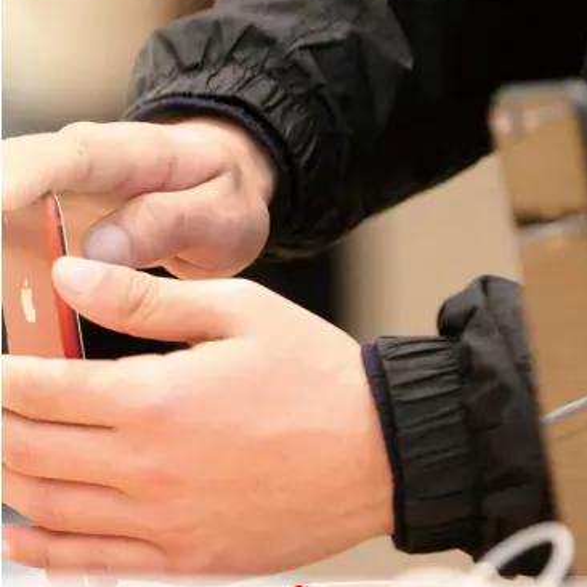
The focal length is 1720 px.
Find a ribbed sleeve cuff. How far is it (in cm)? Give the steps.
Location: (425, 443)
Endpoints: (406, 339), (445, 549)
Apparent size = √((445 − 406)² + (549 − 339)²) = 214 px
Real size ≈ 7.0 cm
Distance from the camera = focal length × real size ÷ apparent size = 1720 × 7.0 ÷ 214 = 56.3 cm
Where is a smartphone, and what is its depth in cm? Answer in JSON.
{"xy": [582, 323], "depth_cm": 51.0}
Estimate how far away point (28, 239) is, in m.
0.623
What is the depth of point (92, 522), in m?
0.597
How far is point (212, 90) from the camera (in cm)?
67.0
